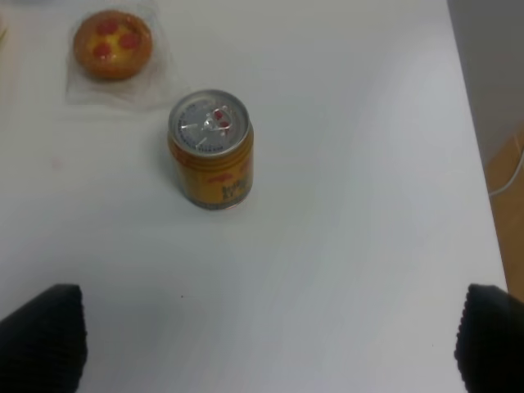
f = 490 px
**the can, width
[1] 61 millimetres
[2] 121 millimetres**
1

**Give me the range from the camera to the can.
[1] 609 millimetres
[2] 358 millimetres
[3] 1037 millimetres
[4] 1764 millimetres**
2

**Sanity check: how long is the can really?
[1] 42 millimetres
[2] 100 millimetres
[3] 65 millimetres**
2

